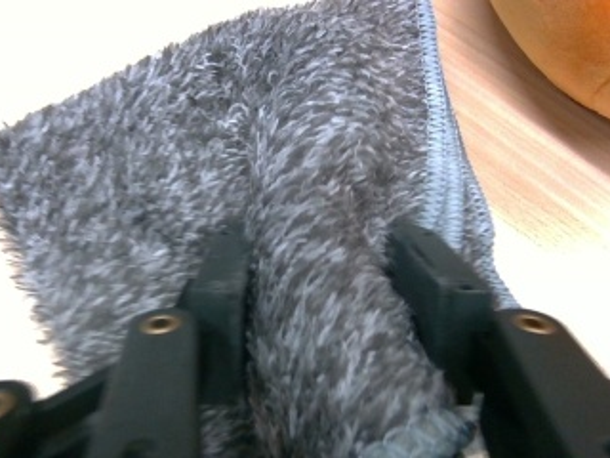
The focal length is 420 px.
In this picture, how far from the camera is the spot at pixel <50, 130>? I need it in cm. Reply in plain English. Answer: The photo places the spot at pixel <50, 130> at a depth of 11.5 cm.
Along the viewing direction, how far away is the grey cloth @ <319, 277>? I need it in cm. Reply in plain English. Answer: Seen from the camera, the grey cloth @ <319, 277> lies at a depth of 8.4 cm.
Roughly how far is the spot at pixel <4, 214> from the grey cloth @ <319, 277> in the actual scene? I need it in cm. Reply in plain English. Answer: The spot at pixel <4, 214> and the grey cloth @ <319, 277> are 8.1 cm apart.
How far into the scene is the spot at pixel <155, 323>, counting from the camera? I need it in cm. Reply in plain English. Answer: Relative to the camera, the spot at pixel <155, 323> sits at a depth of 6.9 cm.
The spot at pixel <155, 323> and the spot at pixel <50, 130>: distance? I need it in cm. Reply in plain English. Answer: Measured point to point, the spot at pixel <155, 323> and the spot at pixel <50, 130> are 8.0 cm apart.
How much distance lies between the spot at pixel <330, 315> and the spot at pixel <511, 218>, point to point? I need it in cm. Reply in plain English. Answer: The segment joining the spot at pixel <330, 315> and the spot at pixel <511, 218> has a length of 7.6 cm.
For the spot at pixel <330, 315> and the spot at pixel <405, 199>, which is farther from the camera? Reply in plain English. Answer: Between the spot at pixel <405, 199> and the spot at pixel <330, 315>, the one that lies farther from the camera is the spot at pixel <405, 199>.
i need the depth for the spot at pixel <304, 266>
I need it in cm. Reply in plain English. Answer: The spot at pixel <304, 266> lies at roughly 8.6 cm from the camera.
